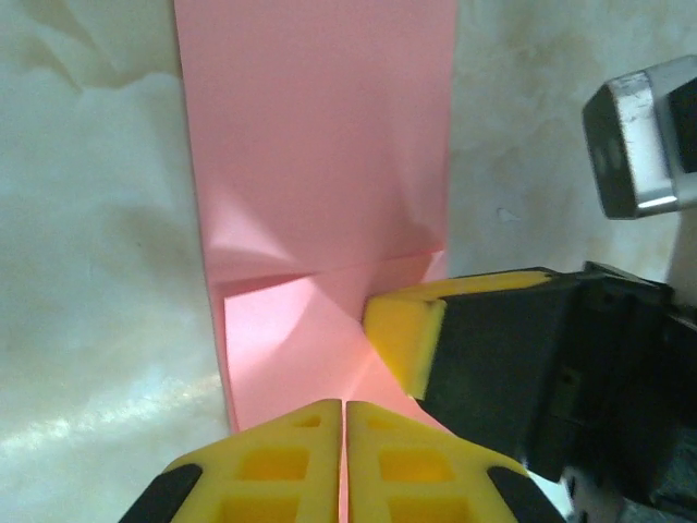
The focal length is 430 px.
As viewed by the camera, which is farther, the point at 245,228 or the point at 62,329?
the point at 245,228

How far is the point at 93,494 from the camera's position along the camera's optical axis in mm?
123

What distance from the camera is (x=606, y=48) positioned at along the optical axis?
8.34 inches

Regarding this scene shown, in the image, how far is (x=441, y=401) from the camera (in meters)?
0.131

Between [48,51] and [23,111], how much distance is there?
0.050 feet

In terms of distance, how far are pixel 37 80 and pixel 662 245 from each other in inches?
13.75

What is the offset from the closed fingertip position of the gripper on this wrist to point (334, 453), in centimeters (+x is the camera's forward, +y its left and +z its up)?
(-2.6, 0.2, 0.4)

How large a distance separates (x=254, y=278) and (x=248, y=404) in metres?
0.044

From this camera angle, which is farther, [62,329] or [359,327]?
[359,327]

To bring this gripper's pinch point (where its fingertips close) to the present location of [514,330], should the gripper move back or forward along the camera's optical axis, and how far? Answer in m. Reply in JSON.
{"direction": "forward", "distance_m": 0.028}

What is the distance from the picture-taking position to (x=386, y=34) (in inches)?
5.69

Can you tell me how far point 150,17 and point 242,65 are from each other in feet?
0.083

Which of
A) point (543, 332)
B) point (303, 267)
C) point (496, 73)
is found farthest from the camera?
point (496, 73)

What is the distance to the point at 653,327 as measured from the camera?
11.4cm

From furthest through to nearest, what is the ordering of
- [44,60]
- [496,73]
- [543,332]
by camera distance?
[496,73] → [543,332] → [44,60]

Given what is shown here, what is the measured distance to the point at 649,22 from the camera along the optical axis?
227 millimetres

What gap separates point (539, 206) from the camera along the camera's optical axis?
0.208m

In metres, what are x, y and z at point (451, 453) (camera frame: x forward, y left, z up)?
(0.068, -0.018, -0.030)

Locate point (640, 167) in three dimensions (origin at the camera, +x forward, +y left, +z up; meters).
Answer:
(0.116, -0.082, 0.027)

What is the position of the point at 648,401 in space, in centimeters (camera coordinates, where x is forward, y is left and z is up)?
(10.7, -7.7, -3.4)

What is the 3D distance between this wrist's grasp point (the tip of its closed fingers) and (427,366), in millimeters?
46

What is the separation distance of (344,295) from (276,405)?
0.150 feet

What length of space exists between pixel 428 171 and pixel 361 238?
3.9cm

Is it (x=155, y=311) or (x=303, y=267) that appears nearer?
(x=155, y=311)

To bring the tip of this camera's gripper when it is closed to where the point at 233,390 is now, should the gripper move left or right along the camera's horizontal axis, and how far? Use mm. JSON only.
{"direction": "left", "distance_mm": 36}

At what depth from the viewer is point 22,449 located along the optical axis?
4.39 inches

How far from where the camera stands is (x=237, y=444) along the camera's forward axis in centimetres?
7.0
